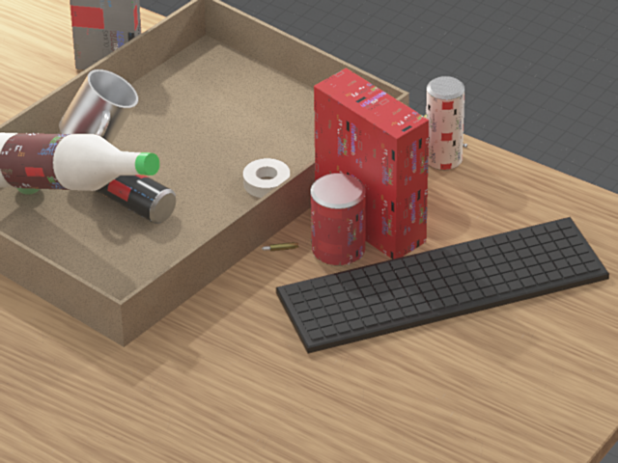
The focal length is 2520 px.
[INFO] distant one of the box seen at (x=376, y=157), pixel (x=148, y=0): pixel (x=148, y=0)
[INFO] closer: the can seen at (x=338, y=219) or pixel (x=309, y=24): can seen at (x=338, y=219)
[INFO] line length the box seen at (x=376, y=157) to pixel (x=382, y=264) (feet): 0.5
[INFO] range to the mug seen at (x=99, y=106) (feet): 11.5
[INFO] pixel (x=382, y=264) camera depth (feet): 11.3
[INFO] depth order pixel (x=504, y=358) vs pixel (x=173, y=0) - farther: pixel (x=173, y=0)
